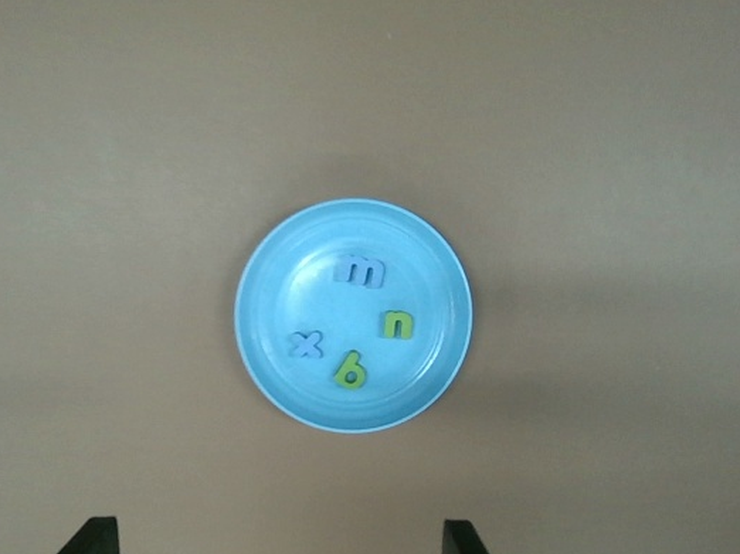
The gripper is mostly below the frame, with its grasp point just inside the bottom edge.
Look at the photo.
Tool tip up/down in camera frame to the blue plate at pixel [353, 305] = up
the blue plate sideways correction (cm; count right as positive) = 4.4
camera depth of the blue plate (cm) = 48.5
